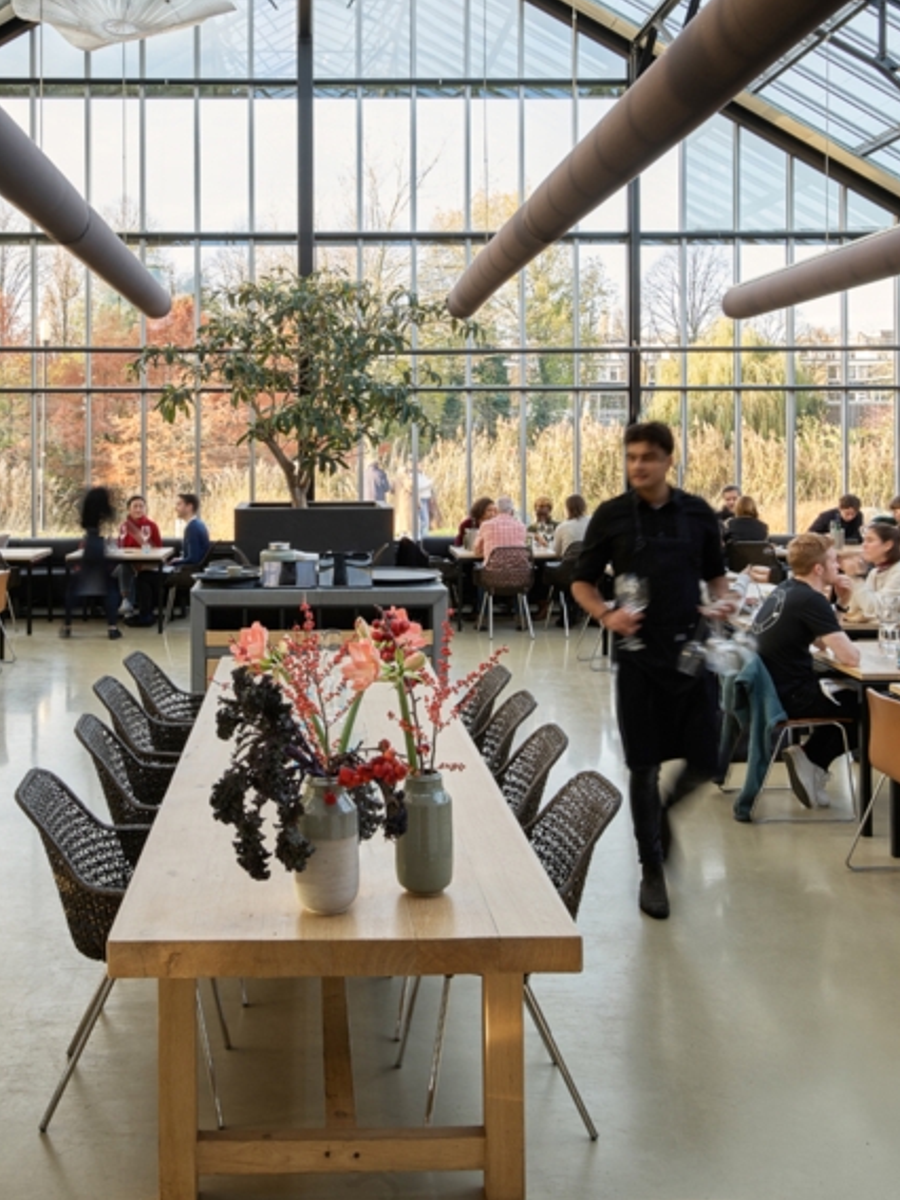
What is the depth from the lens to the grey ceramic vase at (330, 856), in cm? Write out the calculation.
Edge pixels: (318, 778), (317, 916)
Real span parallel to the image plane ≈ 30.2 cm
Span in pixels = √((318 - 317)² + (916 - 778)²) = 138 px
Focal length ≈ 1360 px
Distance = focal length × real span / span in pixels = 1360 × 30.2 / 138 = 297.6 cm
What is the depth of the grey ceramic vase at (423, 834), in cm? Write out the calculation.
Edge pixels: (422, 772), (425, 897)
Real span parallel to the image plane ≈ 28.3 cm
Span in pixels = √((425 - 422)² + (897 - 772)²) = 125 px
Distance = focal length × real span / span in pixels = 1360 × 28.3 / 125 = 307.9 cm
